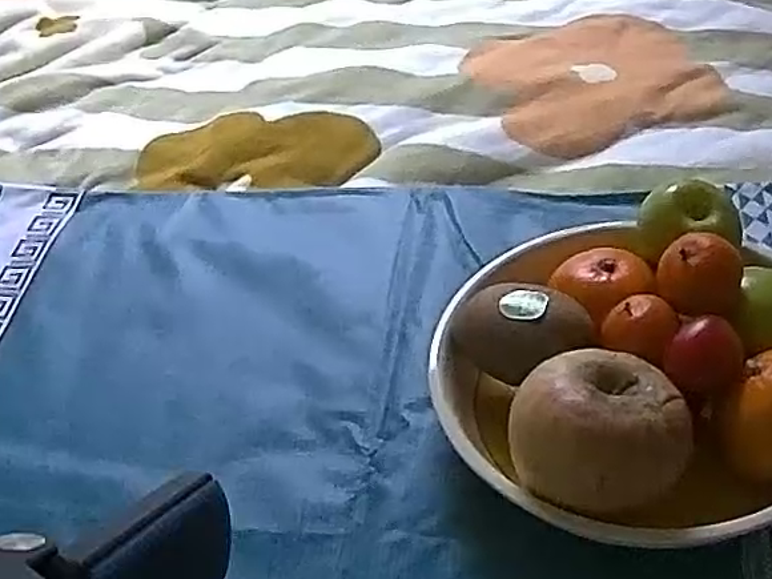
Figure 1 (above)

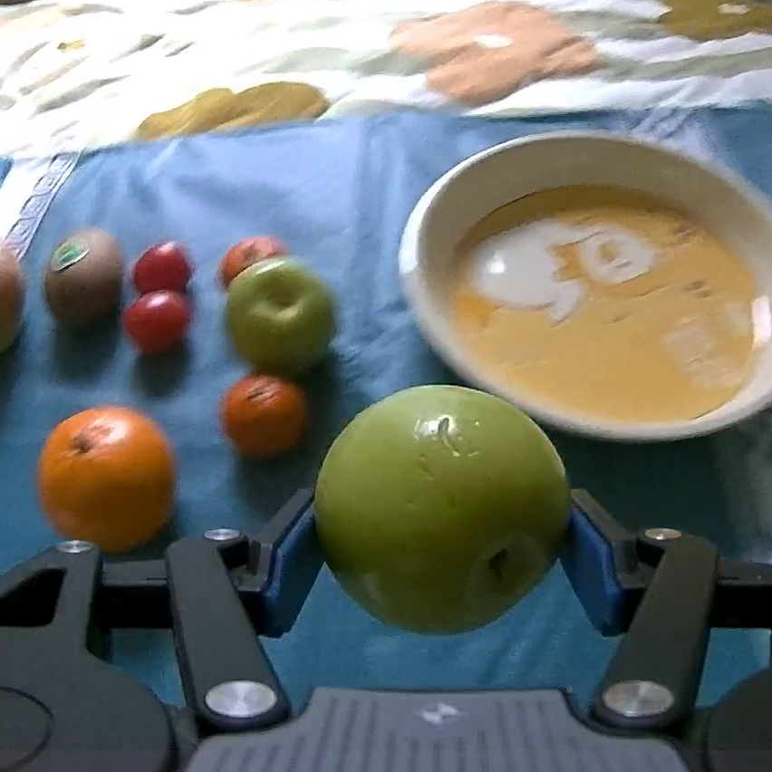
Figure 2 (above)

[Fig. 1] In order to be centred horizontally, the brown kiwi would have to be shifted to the left.
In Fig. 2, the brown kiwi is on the left.
